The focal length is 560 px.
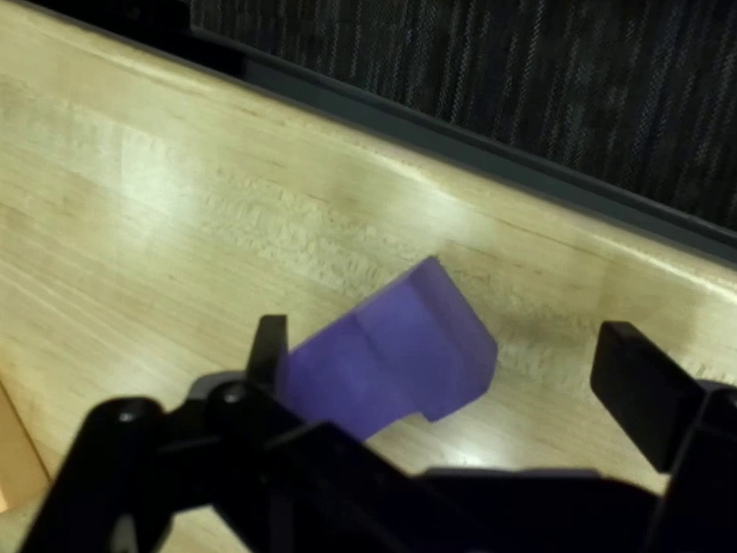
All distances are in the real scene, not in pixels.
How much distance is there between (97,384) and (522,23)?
106.8cm

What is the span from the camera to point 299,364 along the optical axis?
0.168 metres

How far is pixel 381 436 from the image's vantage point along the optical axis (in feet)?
0.671

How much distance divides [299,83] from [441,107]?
1.042ft

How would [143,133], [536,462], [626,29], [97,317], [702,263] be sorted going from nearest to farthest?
[702,263], [536,462], [143,133], [97,317], [626,29]

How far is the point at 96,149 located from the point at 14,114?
0.044m

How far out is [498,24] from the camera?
42.87 inches

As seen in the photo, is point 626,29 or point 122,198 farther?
point 626,29

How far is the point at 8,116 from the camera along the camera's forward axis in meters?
0.228

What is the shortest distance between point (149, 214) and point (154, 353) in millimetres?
58

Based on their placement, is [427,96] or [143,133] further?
[427,96]

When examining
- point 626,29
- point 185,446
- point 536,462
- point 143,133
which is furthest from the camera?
point 626,29

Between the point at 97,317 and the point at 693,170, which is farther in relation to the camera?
the point at 693,170

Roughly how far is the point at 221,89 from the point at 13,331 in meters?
0.153

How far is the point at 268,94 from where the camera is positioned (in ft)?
0.655

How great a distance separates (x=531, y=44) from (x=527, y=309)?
1038mm

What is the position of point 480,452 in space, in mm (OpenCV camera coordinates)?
(38, 60, 194)

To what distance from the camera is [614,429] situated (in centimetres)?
17.9

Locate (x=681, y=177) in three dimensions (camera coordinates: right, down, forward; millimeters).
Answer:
(572, -181, 1063)

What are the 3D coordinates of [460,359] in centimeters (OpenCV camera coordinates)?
(2.5, 2.3, 15.6)

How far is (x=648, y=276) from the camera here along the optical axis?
6.64 inches

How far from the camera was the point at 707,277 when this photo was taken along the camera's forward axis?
0.540ft

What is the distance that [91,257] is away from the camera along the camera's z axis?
0.229 m
